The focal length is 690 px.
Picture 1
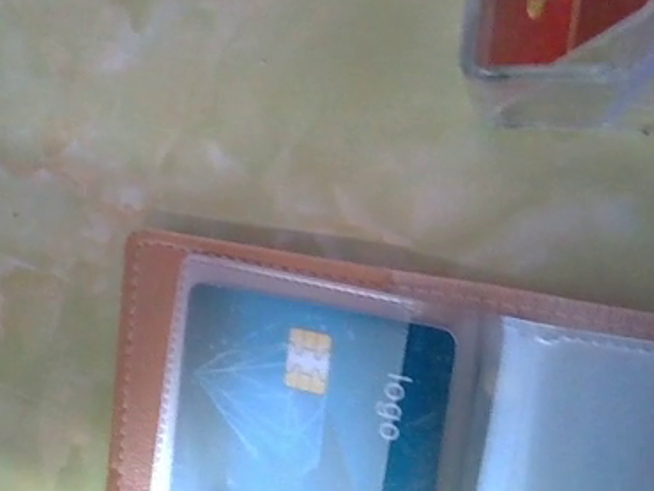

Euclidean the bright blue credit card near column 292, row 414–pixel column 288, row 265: 1.1 inches
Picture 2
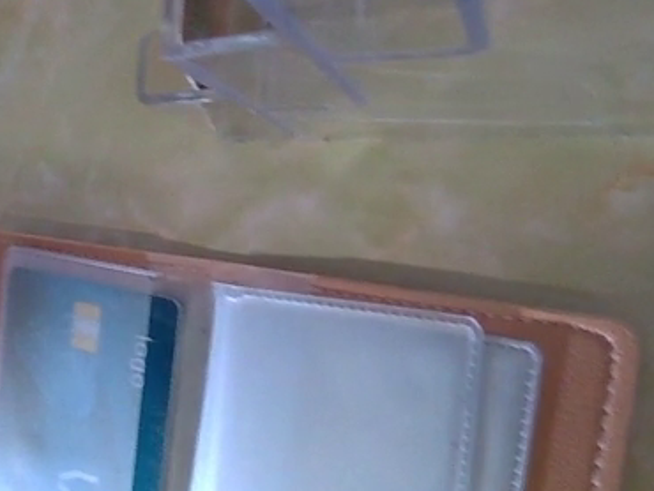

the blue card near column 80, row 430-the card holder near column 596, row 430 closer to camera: The card holder
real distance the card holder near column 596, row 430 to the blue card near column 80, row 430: 4.4 inches
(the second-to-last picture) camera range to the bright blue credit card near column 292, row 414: 4.9 inches
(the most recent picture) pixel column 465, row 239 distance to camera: 5.0 inches
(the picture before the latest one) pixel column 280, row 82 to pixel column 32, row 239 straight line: 2.9 inches
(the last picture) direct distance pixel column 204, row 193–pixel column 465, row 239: 2.4 inches
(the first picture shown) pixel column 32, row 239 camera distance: 6.5 inches
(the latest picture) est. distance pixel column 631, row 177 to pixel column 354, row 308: 2.1 inches
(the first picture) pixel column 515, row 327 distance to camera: 4.3 inches
